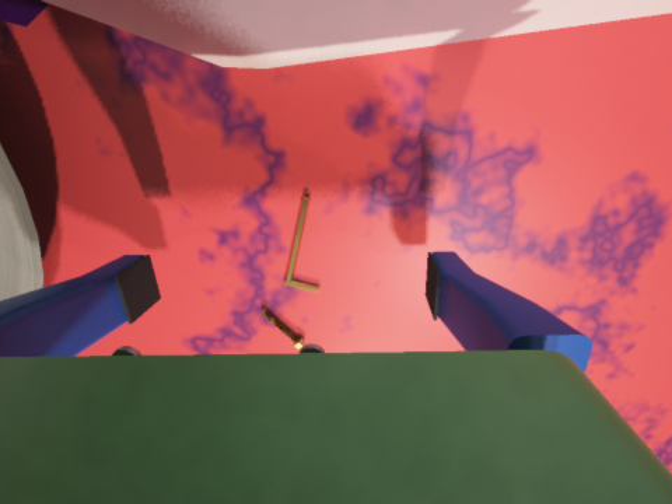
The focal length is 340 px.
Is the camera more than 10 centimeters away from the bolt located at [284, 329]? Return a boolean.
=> true
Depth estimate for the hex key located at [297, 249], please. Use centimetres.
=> 14.4 centimeters
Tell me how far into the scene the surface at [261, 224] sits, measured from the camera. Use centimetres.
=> 14.4 centimeters
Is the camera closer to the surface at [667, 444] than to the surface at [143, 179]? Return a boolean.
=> false
